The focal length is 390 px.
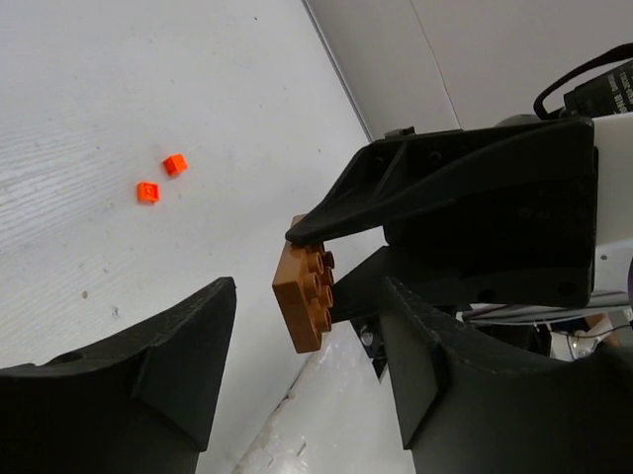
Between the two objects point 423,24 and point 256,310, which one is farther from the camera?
point 423,24

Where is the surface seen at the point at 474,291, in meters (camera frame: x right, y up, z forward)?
(0.069, -0.022, 0.173)

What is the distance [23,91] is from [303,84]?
0.395 m

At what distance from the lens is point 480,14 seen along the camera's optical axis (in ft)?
2.068

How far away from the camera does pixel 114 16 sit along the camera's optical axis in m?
0.373

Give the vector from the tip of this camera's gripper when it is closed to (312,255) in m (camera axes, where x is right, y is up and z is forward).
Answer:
(0.003, 0.011, 0.002)

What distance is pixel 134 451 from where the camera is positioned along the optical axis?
0.234 ft

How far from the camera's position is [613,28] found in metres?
0.570

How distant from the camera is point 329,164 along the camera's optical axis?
61.3 cm

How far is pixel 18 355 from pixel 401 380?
0.272 metres

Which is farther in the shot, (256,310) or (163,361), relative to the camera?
(256,310)

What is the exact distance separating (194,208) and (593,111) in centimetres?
33.4

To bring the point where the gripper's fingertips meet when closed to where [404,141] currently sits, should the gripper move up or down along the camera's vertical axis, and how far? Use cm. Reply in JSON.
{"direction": "up", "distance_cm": 6.5}

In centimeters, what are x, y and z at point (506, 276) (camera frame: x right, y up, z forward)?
(8.3, -1.5, 16.9)

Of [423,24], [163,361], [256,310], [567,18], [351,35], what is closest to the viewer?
[163,361]

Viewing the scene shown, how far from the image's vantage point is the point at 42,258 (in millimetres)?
279

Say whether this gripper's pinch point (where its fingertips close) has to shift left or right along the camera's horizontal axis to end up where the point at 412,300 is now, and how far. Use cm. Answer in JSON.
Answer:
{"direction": "right", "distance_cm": 3.3}

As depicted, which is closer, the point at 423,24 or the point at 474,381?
the point at 474,381

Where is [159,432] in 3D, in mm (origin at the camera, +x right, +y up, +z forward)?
(-33, -40, 80)

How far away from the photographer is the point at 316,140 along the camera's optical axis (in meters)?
0.598

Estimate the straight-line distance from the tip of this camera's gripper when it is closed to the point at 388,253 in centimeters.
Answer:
7.1

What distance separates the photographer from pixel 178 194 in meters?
0.382

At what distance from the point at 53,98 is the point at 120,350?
1.058 feet

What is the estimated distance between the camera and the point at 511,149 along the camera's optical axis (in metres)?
0.151

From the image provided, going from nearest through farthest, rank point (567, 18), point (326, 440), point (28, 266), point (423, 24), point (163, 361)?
1. point (163, 361)
2. point (28, 266)
3. point (326, 440)
4. point (567, 18)
5. point (423, 24)

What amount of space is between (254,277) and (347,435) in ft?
0.772

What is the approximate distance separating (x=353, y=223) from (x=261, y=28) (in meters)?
0.516
